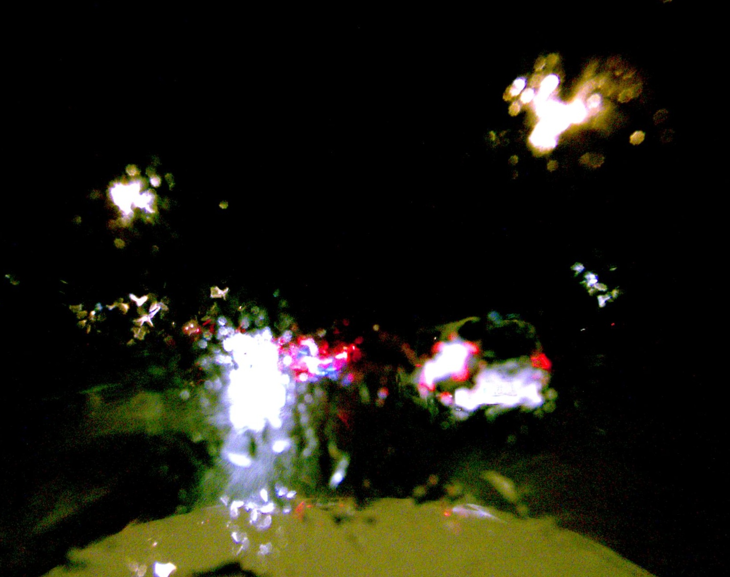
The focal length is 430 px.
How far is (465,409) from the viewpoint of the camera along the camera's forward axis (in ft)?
20.7

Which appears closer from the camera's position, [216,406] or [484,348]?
[484,348]

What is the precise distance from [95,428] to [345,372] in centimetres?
649

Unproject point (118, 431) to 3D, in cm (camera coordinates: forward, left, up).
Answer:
(777, 470, -266)

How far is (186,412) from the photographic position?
999 cm

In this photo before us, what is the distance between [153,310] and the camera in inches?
1131

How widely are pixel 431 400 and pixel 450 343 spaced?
1419 mm

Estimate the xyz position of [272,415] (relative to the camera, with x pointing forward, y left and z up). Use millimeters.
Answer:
(9605, 2122, -2846)

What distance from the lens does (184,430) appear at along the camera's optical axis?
25.2ft

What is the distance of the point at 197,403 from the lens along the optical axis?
1153cm

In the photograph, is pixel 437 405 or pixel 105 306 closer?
pixel 437 405

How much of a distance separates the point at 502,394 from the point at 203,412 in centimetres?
715

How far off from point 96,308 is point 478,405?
57.2ft

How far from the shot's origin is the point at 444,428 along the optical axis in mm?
6260

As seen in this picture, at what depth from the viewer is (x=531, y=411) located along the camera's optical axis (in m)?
5.74

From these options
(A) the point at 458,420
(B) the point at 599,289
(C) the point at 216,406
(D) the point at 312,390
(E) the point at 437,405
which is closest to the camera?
(A) the point at 458,420

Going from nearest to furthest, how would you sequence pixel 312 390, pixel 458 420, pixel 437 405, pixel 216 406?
pixel 458 420
pixel 437 405
pixel 216 406
pixel 312 390

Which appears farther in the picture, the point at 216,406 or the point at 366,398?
the point at 366,398

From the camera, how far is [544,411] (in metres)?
5.77

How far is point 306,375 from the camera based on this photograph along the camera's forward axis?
12313 mm

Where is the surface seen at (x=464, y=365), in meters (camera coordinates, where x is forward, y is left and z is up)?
(6.41, -1.46, -1.12)

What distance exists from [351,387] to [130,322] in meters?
21.6

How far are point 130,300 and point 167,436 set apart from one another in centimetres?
2587
